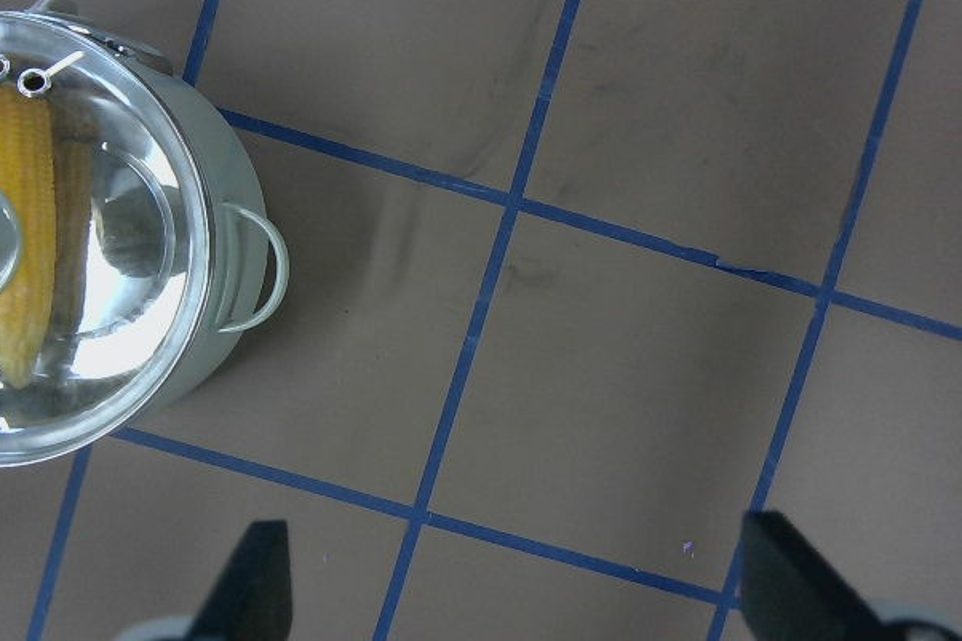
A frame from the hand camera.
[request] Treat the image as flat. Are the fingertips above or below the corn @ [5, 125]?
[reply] below
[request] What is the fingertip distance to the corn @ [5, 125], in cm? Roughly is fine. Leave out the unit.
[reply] 39
